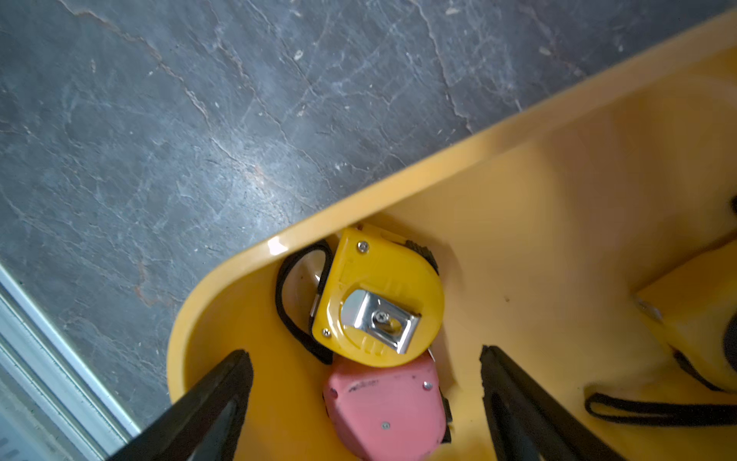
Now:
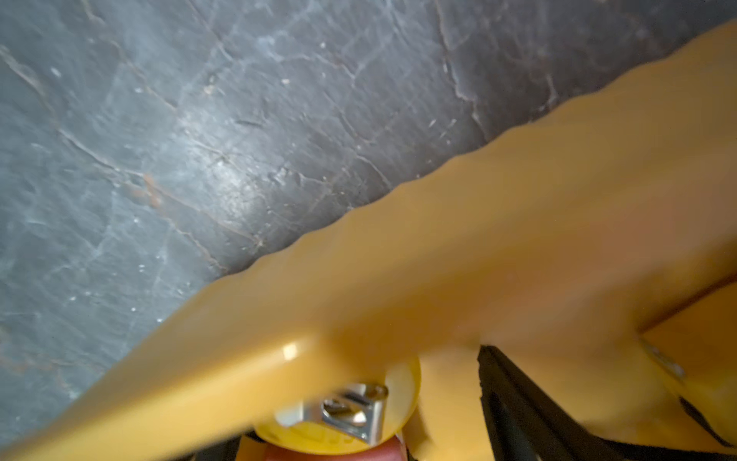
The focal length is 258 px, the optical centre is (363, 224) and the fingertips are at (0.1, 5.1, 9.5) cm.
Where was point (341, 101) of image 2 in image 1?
[381, 118]
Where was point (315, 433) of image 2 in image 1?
[360, 341]
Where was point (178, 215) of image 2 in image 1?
[272, 192]
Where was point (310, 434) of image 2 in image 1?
[352, 341]
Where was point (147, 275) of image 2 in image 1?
[246, 234]
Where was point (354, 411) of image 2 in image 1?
[393, 328]
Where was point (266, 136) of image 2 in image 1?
[332, 141]
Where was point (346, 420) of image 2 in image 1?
[386, 334]
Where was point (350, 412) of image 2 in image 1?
[389, 328]
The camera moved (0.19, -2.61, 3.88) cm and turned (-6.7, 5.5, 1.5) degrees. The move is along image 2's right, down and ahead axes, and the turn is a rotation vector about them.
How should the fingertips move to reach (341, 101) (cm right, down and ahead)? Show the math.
In image 1: (381, 118)
Lens distortion: small, but non-square pixels can throw off triangulation
Estimated depth: about 7.5 cm
Right of the camera: about -0.6 cm
Down from the camera: about -3.3 cm
Offset = (right, down, depth) - fingertips = (-0.6, -3.3, 7.5) - (0.1, 5.1, 9.5) = (-0.7, -8.4, -2.0) cm
Between the fingers? no
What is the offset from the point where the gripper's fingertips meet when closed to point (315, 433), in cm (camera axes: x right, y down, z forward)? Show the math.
In image 1: (360, 341)
Lens distortion: small
Corrected for the turn = (360, 341) rotated by (6.7, -5.5, -1.5) degrees = (338, 307)
Parallax in y = 307 - 433 = -126 px
Pixels from centre = 307 - 224 = 83 px
Depth = (focal length * move down - pixels from centre * move ahead) / parallax = (258 * (-2.61) - 83 * 3.88) / (-126) = (-673.38 - 322.04) / (-126) = -995.42 / (-126) = 7.9 cm
Right of the camera: about -1.5 cm
Down from the camera: about 6.0 cm
Offset = (right, down, depth) - fingertips = (-1.5, 6.0, 7.9) - (0.1, 5.1, 9.5) = (-1.6, 0.9, -1.6) cm
Between the fingers? yes
